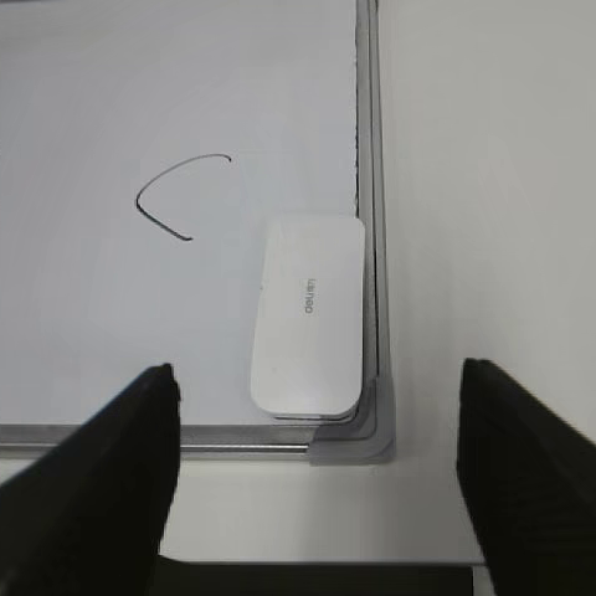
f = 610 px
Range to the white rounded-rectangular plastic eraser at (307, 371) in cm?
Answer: 33.4 cm.
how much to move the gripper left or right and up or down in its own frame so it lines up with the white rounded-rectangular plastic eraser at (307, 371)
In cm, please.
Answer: Left 0.2 cm, down 11.3 cm.
